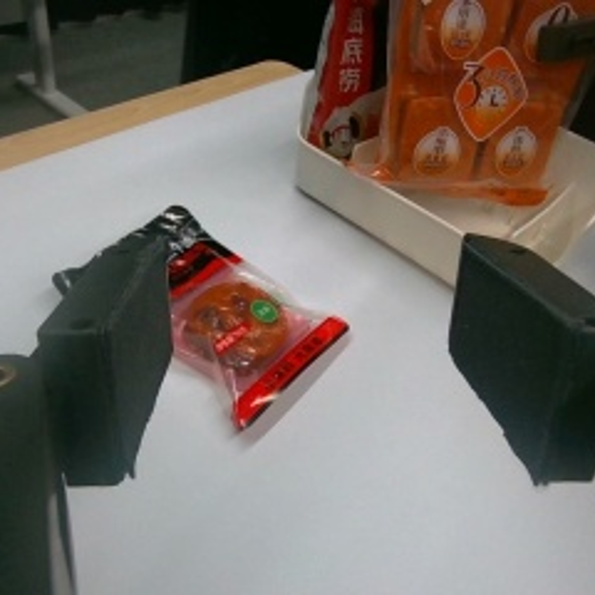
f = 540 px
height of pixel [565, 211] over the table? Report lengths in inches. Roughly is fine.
2 inches

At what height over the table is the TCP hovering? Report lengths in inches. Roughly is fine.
7 inches

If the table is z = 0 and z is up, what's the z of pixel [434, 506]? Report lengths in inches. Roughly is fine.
0 inches

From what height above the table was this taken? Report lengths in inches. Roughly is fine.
10 inches

